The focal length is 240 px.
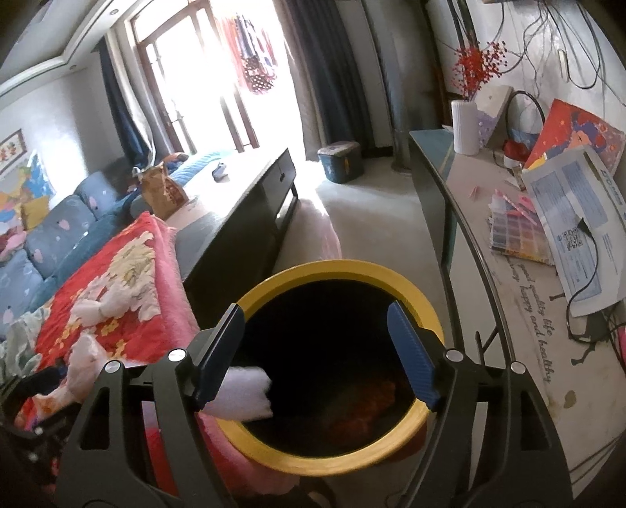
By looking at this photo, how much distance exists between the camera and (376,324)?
0.33 meters

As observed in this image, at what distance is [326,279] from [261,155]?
1.27m

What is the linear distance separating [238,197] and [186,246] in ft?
1.01

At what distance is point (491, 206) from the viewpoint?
0.43m

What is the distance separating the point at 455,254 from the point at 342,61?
1.66m

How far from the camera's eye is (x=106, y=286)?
0.35 m

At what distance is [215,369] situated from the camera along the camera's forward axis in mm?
74

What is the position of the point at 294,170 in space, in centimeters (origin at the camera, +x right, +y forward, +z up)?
(-12.8, 164.8, 55.2)

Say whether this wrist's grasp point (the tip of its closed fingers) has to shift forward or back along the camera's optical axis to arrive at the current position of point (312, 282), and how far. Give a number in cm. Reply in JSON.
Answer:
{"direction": "forward", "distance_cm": 20.9}

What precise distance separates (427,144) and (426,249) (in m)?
0.46

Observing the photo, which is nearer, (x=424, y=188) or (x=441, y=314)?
(x=441, y=314)

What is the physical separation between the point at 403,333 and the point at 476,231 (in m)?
0.44

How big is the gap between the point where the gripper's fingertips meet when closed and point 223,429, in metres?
0.18

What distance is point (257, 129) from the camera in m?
2.32

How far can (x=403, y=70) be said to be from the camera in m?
1.15

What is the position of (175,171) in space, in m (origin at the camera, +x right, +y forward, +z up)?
(-1.171, 1.750, 0.660)

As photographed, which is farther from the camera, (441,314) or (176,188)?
(176,188)

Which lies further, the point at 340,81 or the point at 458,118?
the point at 340,81

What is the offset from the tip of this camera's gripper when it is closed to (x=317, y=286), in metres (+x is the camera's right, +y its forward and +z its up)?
(0.006, 0.211, -0.016)

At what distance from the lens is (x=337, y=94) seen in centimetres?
154.7

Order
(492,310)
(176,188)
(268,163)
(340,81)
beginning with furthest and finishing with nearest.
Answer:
(340,81), (268,163), (176,188), (492,310)

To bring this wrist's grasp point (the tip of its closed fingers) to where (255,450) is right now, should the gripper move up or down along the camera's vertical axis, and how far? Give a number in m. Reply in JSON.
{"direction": "down", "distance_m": 0.152}

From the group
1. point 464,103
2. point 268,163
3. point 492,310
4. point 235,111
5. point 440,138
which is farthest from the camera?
point 235,111

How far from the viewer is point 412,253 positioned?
3.320ft

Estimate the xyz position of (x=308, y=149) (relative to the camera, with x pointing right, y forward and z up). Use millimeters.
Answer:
(-34, 1943, 846)

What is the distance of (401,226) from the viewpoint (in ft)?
3.87

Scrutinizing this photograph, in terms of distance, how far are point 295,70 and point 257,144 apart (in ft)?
3.26
